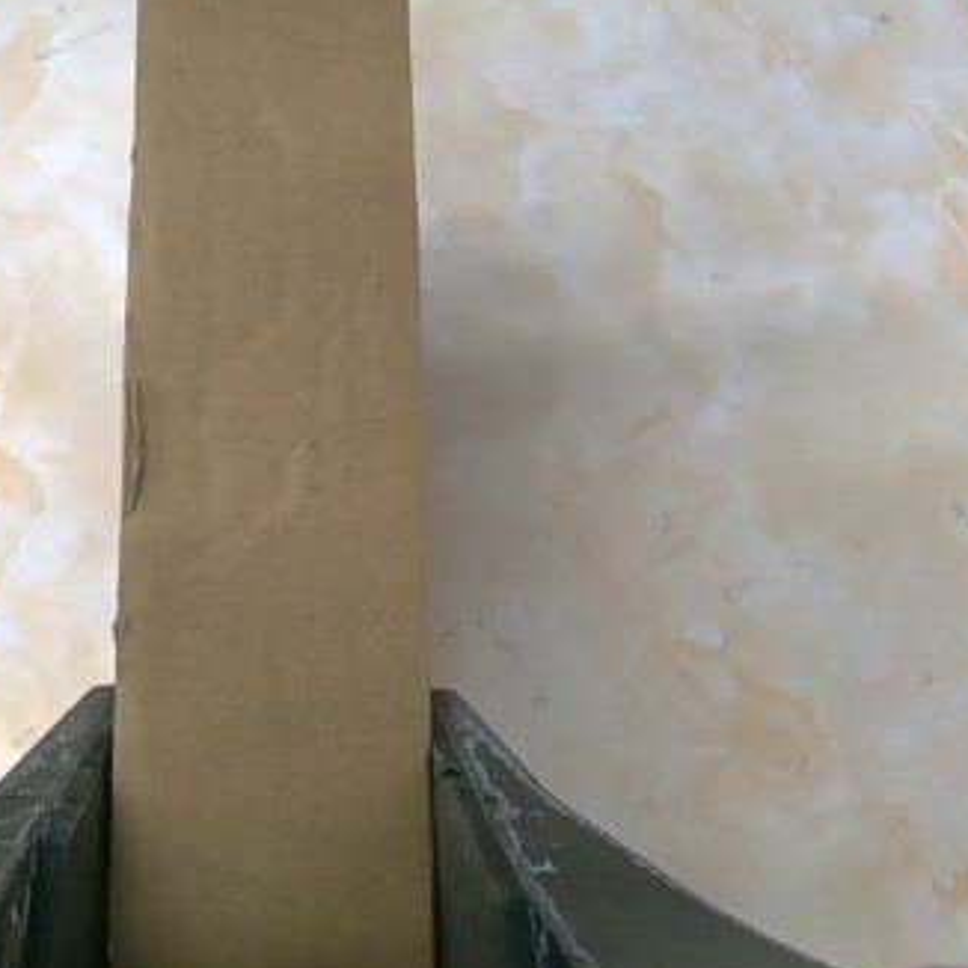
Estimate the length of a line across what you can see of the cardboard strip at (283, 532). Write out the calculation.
Real size ≈ 2.9 cm
Endpoints: (123, 537), (426, 529)
Size in pixels = √((426 - 123)² + (537 - 529)²) = 303 px
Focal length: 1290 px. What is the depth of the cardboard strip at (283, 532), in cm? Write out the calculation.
Depth = focal length × real size / size in pixels = 1290 × 2.9 / 303 = 12.3 cm
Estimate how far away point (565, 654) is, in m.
0.26
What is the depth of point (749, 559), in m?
0.26
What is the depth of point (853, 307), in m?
0.27
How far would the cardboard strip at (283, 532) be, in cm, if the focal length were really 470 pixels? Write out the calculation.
Depth = focal length × real size / size in pixels = 470 × 2.9 / 303 = 4.5 cm
